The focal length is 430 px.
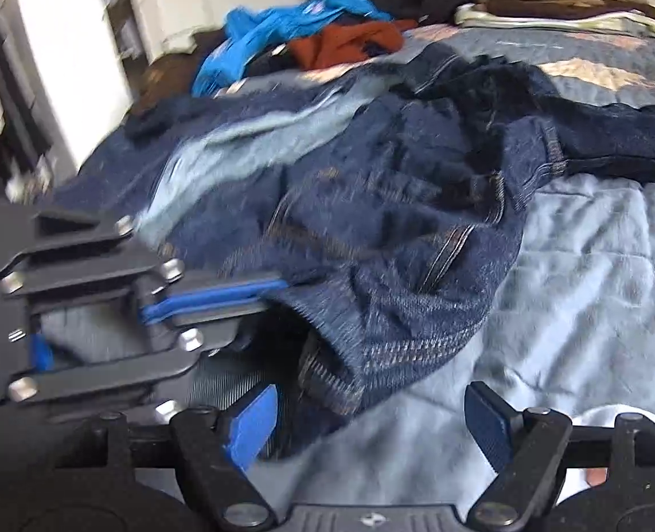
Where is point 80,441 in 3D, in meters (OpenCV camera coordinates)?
(-0.054, 0.036, 0.075)

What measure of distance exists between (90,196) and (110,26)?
181.7cm

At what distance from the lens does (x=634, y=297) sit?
21.8 cm

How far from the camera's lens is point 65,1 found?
144.6cm

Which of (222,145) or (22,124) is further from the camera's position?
(22,124)

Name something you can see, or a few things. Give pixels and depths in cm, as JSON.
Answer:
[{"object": "rust garment", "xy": [345, 45], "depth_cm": 91.5}, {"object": "grey-blue quilted bedspread", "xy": [634, 270], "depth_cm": 23.5}, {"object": "denim", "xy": [405, 224], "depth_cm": 30.6}]

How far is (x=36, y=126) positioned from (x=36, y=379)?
2.040 metres

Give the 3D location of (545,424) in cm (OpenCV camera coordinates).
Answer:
(4.8, 3.5, 8.2)

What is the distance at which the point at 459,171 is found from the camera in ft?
1.126

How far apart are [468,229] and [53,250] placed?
21.5cm

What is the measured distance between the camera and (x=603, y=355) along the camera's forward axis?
0.641 ft

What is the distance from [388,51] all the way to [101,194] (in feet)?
2.542

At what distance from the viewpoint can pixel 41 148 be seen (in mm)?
1620

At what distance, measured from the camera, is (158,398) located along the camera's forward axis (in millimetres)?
128

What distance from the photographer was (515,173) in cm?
28.2

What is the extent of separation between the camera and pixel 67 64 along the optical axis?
1.582m

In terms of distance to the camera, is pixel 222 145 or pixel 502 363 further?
pixel 222 145
